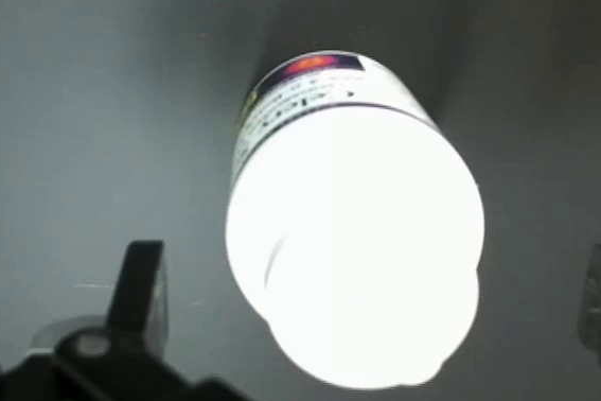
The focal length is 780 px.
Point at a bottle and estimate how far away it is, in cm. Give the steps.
Location: (357, 198)
Edge pixels: (227, 210), (484, 232)
Apparent size = √((484 - 227)² + (232 - 210)²) = 258 px
Actual size ≈ 5.2 cm
Depth = focal length · actual size / apparent size = 780 · 5.2 / 258 = 15.7 cm
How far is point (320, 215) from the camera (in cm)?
14.8
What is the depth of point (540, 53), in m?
0.226
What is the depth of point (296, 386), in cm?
26.9
